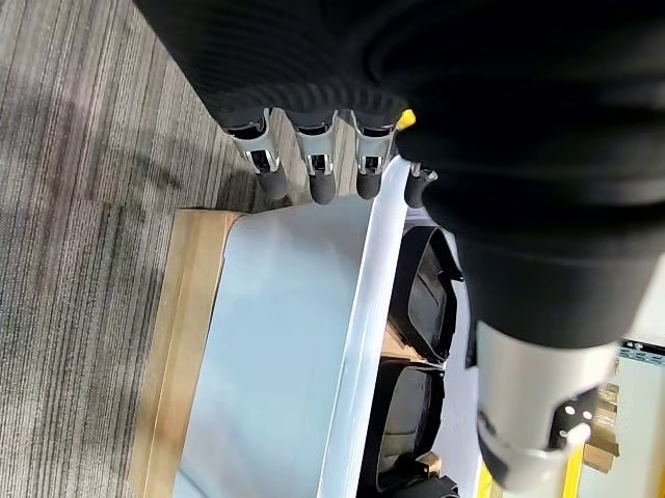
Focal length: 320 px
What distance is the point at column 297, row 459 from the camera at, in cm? ~28.2cm
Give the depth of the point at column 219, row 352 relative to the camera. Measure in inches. ~16.4in
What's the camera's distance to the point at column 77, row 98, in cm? ~38.4cm
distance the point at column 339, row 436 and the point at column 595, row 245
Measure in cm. ~24.7cm
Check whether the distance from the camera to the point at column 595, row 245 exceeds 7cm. No
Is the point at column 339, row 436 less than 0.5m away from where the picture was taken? Yes
